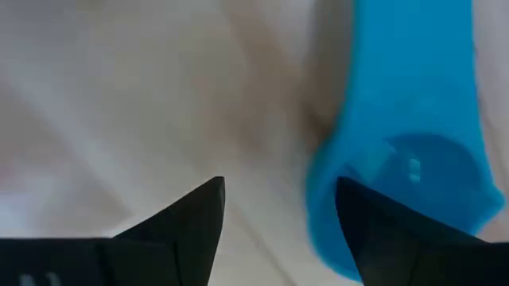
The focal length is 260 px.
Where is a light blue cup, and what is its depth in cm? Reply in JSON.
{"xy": [406, 151], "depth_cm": 12.1}
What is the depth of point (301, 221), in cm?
13.5
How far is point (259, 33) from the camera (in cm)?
10.3
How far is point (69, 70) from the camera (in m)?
0.104
